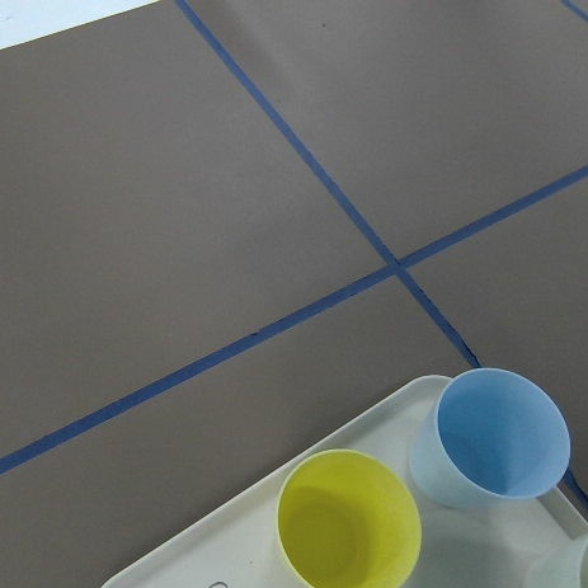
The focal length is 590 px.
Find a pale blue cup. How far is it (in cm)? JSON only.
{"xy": [493, 441], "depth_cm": 40.4}
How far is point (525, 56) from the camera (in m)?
0.621
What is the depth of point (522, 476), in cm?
37.0
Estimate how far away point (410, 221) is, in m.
0.512
